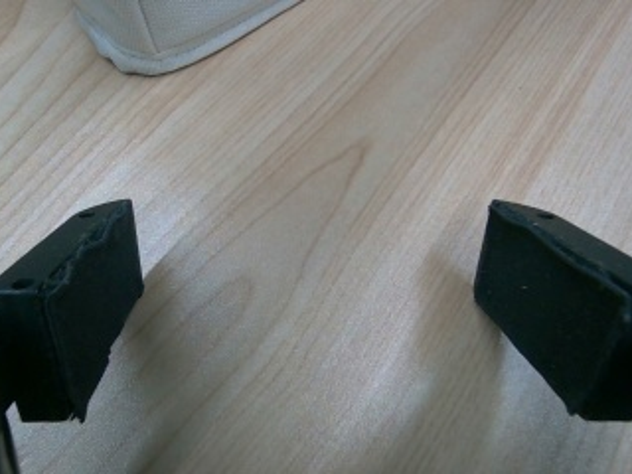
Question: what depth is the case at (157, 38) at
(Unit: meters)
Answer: 0.114 m.

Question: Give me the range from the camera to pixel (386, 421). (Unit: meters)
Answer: 0.092 m.

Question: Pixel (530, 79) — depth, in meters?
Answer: 0.136 m.

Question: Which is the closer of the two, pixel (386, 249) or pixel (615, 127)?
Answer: Pixel (386, 249).

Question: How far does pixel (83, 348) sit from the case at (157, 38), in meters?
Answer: 0.090 m.

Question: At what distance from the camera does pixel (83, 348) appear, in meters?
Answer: 0.061 m.

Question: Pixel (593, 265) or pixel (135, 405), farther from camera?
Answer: Pixel (135, 405).

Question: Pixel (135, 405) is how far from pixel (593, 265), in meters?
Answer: 0.088 m.

